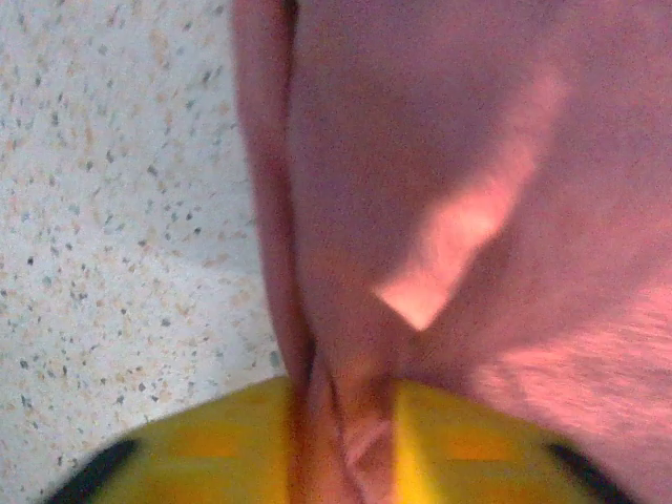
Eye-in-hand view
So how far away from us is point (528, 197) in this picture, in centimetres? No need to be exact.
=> 10
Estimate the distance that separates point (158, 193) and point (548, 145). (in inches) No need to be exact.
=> 4
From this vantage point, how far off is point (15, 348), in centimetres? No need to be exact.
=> 15
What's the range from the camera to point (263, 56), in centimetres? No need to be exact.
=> 11
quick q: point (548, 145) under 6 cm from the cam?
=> No.
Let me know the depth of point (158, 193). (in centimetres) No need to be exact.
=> 12
